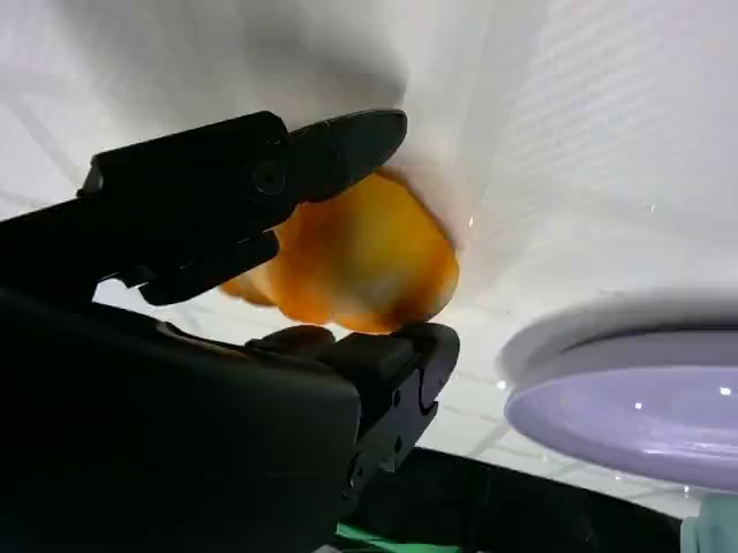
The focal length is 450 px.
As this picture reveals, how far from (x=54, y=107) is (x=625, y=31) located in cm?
18.1

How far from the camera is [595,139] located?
11.7 centimetres

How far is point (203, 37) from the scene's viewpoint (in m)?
0.121

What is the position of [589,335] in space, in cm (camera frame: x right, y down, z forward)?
(10.0, 2.5, 20.5)

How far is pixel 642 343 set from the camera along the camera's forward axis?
165mm

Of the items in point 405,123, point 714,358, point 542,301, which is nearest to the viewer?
point 405,123

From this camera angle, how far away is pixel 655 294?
0.547 ft

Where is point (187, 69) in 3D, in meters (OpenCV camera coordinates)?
(-0.053, -0.062, 0.132)

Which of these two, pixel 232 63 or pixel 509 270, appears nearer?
pixel 232 63

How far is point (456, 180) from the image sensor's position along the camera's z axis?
0.467ft

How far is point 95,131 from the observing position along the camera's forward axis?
6.63 inches

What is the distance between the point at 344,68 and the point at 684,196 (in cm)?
10.0

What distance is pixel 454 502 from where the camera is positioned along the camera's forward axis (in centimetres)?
77.6

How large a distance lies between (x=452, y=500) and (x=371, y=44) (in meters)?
0.812

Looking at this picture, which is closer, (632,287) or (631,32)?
(631,32)

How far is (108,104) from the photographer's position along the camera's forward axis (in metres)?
0.153

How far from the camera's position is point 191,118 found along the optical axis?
14.8 cm

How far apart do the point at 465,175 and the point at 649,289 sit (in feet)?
0.282

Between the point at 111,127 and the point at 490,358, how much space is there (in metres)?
0.211

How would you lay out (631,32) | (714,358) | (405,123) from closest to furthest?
(631,32) → (405,123) → (714,358)

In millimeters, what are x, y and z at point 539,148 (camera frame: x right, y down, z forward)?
(47, -37, 124)

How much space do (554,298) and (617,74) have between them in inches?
4.06
